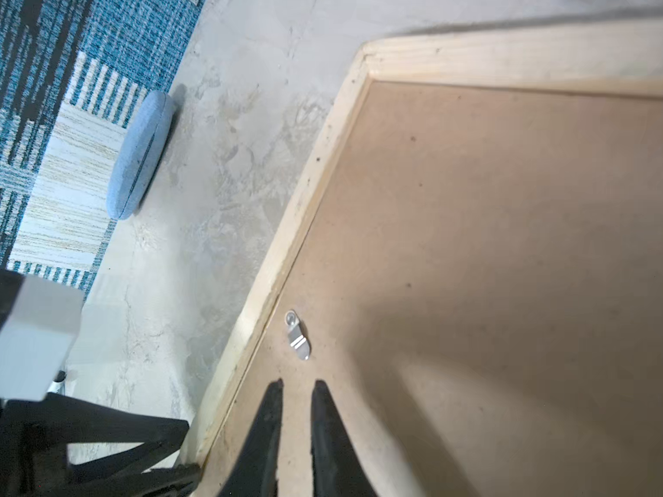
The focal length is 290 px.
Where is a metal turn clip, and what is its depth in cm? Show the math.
Pixel: (297, 335)
Endpoints: (287, 313), (306, 359)
Apparent size = sqrt((306 - 287)^2 + (359 - 313)^2) = 50 px
Actual size: about 2.2 cm
Depth = focal length * actual size / apparent size = 290 * 2.2 / 50 = 12.8 cm
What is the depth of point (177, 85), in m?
0.382
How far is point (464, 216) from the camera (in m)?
0.098
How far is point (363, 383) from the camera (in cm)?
11.0
